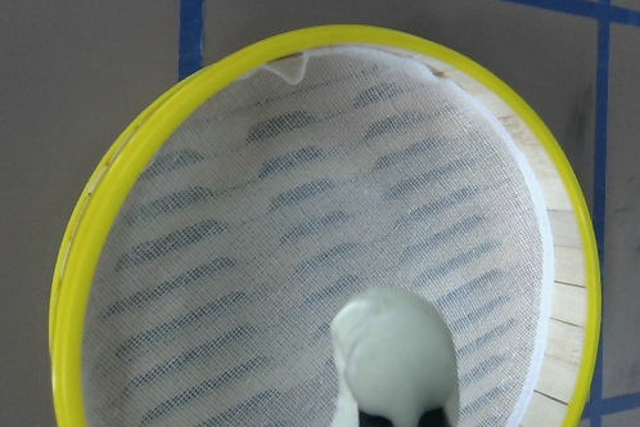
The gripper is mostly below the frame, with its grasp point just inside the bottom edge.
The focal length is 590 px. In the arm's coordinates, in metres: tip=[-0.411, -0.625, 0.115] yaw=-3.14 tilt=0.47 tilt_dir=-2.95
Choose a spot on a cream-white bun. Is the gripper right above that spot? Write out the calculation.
Cream-white bun: pixel (391, 360)
Spot straight below the gripper: (275, 338)
Error right in the picture: about -0.006 m, ignoring height (the point only appears right of the landing spot because of the viewpoint)
Error up in the picture: about 0.018 m, ignoring height (the point only appears below the landing spot because of the viewpoint)
Picture right, in the arm's axes = (cos(yaw), sin(yaw)) = (cos(-3.14), sin(-3.14)) = (-1.000, -0.002)
Picture up, in the arm's axes = (-sin(yaw), cos(yaw)) = (0.002, -1.000)
Move = error right * picture right + error up * picture up = -0.006 * (-1.000, -0.002) + 0.018 * (0.002, -1.000) = (0.006, -0.018) m
Goal = tip + move = (-0.411, -0.625) + (0.006, -0.018) = (-0.405, -0.643) m
Length of the move = sqrt(0.006^2 + (-0.018)^2) = 0.019 m
Lined up (within 0.02 m)? 0.019 < 0.02, so yes
